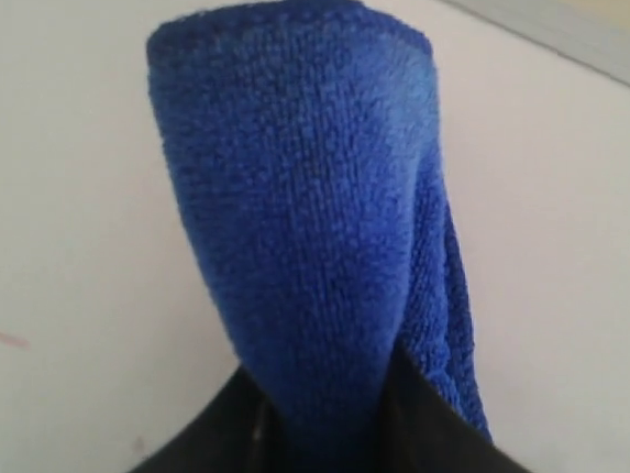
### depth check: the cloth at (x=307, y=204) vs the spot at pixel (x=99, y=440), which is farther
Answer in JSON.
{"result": "spot at pixel (x=99, y=440)"}

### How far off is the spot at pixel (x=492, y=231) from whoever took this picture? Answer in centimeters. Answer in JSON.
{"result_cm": 14.7}

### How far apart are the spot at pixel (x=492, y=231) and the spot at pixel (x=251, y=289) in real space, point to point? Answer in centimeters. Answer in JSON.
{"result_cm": 8.9}

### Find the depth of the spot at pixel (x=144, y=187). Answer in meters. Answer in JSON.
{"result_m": 0.154}

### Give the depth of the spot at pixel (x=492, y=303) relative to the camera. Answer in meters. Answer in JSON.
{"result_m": 0.142}

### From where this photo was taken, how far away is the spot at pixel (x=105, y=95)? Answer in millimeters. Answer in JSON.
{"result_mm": 160}

